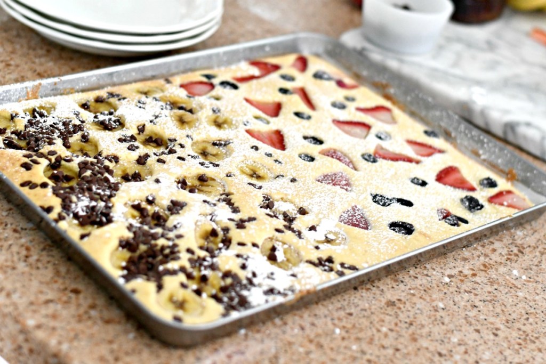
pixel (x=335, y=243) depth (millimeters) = 620
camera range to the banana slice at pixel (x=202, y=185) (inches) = 25.2
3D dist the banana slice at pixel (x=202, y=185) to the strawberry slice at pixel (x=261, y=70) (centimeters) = 17.4
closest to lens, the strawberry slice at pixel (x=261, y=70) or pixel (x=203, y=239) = pixel (x=203, y=239)
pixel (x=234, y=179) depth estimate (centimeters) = 64.7
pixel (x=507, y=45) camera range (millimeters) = 948
